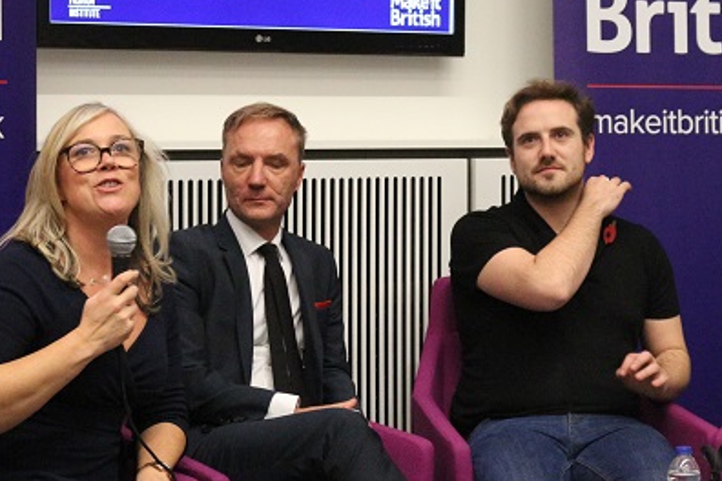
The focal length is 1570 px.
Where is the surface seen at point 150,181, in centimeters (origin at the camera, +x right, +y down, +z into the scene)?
(-44, -12, 330)

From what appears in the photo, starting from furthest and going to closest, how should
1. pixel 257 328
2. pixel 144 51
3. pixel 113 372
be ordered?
pixel 144 51
pixel 257 328
pixel 113 372

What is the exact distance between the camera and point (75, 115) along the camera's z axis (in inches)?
126

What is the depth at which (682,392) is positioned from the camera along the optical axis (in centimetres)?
424

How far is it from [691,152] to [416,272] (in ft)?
2.93

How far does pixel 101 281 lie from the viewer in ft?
10.3

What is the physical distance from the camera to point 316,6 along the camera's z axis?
4.46m

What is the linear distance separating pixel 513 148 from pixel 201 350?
96 cm

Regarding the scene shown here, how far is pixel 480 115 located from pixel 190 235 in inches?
52.7

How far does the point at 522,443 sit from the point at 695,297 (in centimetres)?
111

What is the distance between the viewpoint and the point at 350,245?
14.4 ft

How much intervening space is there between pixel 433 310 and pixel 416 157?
539 mm

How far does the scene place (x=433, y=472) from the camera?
3.57 metres

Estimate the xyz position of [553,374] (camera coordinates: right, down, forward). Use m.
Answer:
(0.47, 0.33, 3.80)

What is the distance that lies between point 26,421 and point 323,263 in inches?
40.9

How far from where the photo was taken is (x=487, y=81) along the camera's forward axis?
475 centimetres

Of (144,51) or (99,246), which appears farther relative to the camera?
(144,51)

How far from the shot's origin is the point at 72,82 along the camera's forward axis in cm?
433

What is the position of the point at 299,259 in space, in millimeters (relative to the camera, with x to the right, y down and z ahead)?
(-147, 46, 3802)

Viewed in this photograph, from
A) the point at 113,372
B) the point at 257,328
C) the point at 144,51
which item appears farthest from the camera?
the point at 144,51

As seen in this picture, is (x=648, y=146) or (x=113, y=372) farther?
(x=648, y=146)

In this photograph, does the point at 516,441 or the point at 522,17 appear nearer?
the point at 516,441

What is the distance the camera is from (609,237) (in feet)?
12.9
